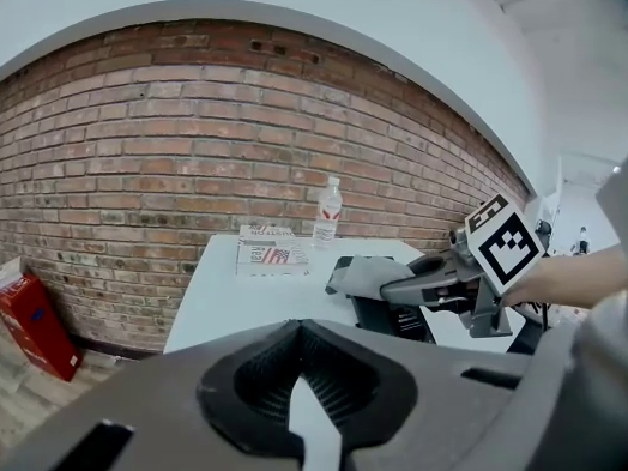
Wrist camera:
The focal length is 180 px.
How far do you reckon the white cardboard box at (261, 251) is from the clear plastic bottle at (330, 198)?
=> About 24.6 cm.
